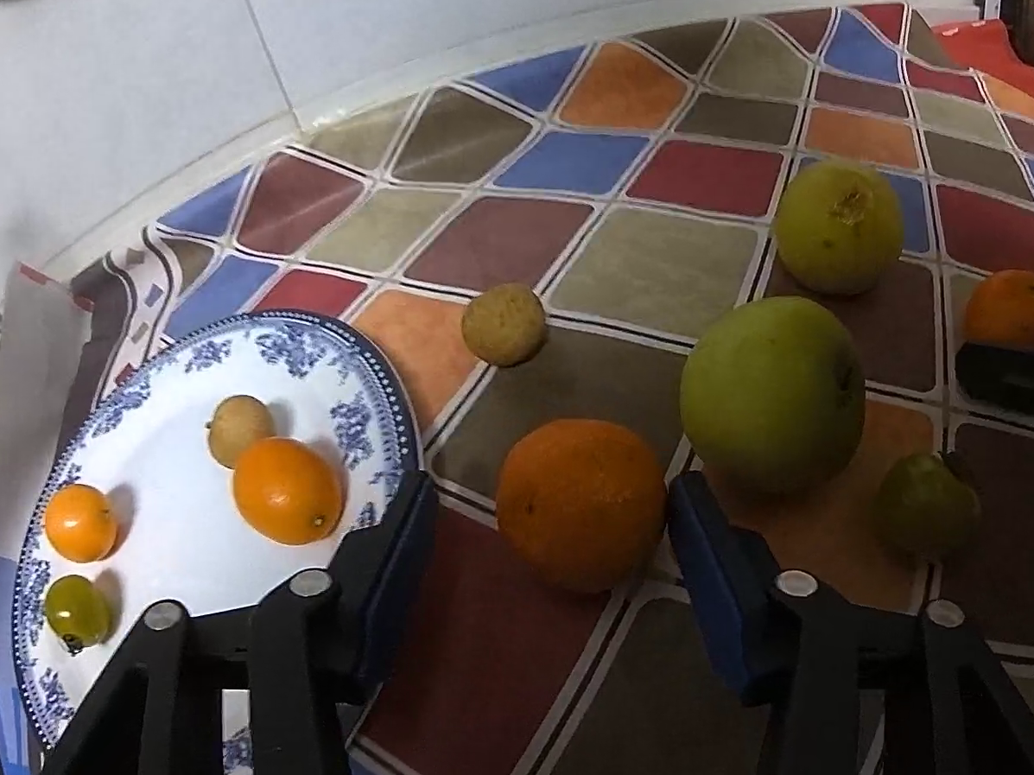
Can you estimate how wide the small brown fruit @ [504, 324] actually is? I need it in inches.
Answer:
1.1 inches
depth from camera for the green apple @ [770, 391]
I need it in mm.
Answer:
107 millimeters
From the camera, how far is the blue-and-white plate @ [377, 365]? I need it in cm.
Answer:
17.5 centimeters
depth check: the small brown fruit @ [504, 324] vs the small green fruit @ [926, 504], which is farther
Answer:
the small brown fruit
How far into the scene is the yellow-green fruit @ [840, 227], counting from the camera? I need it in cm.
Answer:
14.7 centimeters
